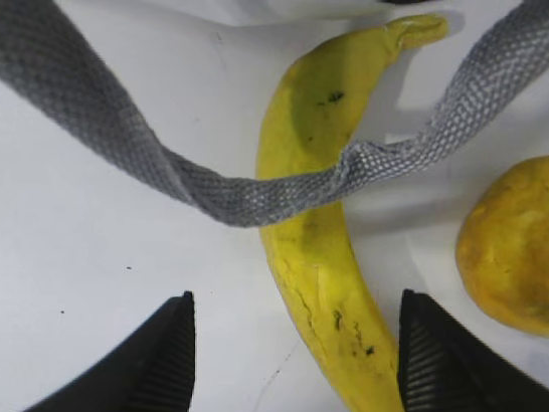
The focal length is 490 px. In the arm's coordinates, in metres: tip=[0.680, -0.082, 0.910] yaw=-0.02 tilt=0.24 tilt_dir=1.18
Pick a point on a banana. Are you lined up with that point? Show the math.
Banana: pixel (318, 241)
Where the gripper would land: (278, 260)
Error right in the picture: about 0.015 m
Error up in the picture: about 0.007 m
Picture right, in the arm's axes = (cos(yaw), sin(yaw)) = (cos(-0.02), sin(-0.02)) = (1.000, -0.020)
Picture up, in the arm's axes = (-sin(yaw), cos(yaw)) = (0.020, 1.000)
Move = error right * picture right + error up * picture up = 0.015 * (1.000, -0.020) + 0.007 * (0.020, 1.000) = (0.015, 0.007) m
Target = tip + move = (0.680, -0.082) + (0.015, 0.007) = (0.695, -0.075) m
Distance to move = sqrt(0.015^2 + 0.007^2) = 0.017 m
Lined up (within 0.02 m)? 0.017 < 0.02, so yes
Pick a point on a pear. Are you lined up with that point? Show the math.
Pear: pixel (540, 241)
Where the gripper would land: (278, 260)
Error right in the picture: about 0.085 m
Error up in the picture: about 0.011 m
Picture right, in the arm's axes = (cos(yaw), sin(yaw)) = (cos(-0.02), sin(-0.02)) = (1.000, -0.020)
Picture up, in the arm's axes = (-sin(yaw), cos(yaw)) = (0.020, 1.000)
Move = error right * picture right + error up * picture up = 0.085 * (1.000, -0.020) + 0.011 * (0.020, 1.000) = (0.085, 0.009) m
Target = tip + move = (0.680, -0.082) + (0.085, 0.009) = (0.765, -0.073) m
Distance to move = sqrt(0.085^2 + 0.009^2) = 0.085 m
Lined up (within 0.02 m)? 0.085 >= 0.02, so no
